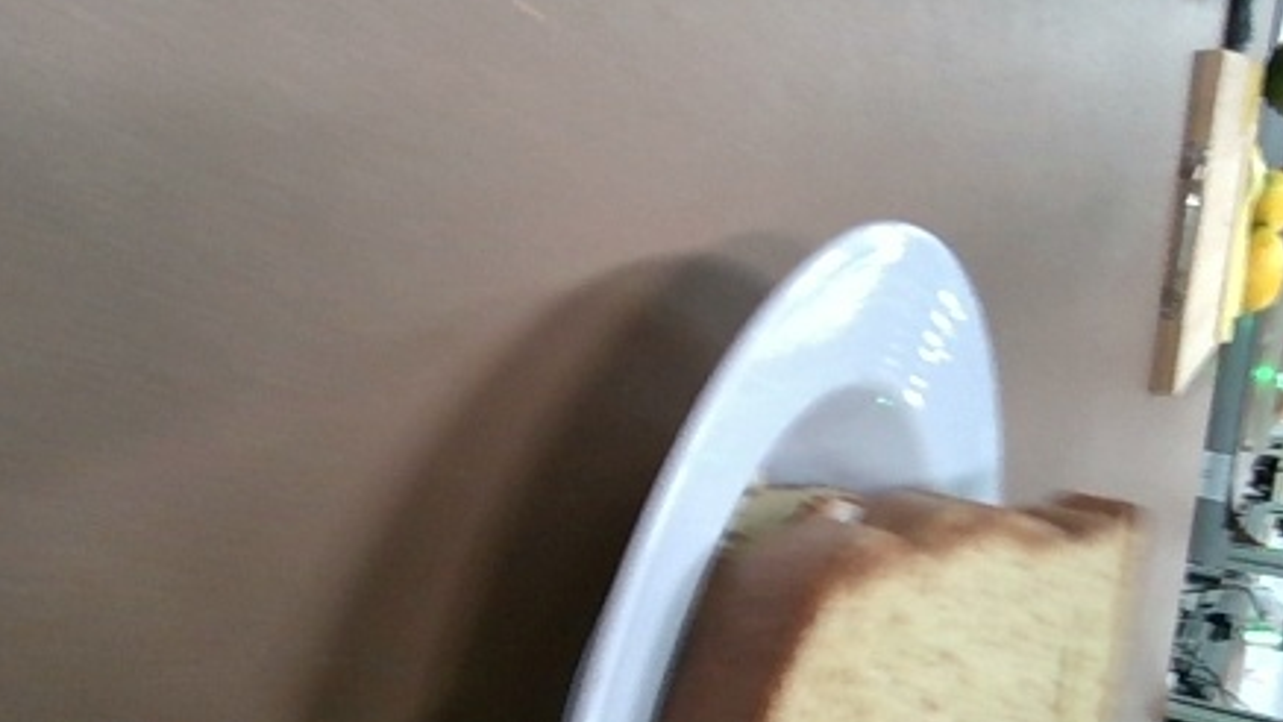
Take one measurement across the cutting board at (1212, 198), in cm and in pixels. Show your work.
Physical size ≈ 24.3 cm
Edges: (1187, 386), (1232, 54)
Size in pixels = √((1232 - 1187)² + (386 - 54)²) = 335 px
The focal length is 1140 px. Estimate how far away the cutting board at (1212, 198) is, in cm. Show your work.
Depth = focal length × physical size / size in pixels = 1140 × 24.3 / 335 = 82.7 cm
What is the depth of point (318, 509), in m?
0.144
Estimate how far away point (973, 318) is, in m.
0.254
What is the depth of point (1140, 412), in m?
0.777
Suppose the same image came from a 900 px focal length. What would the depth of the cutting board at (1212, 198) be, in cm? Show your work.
Depth = focal length × physical size / size in pixels = 900 × 24.3 / 335 = 65.3 cm
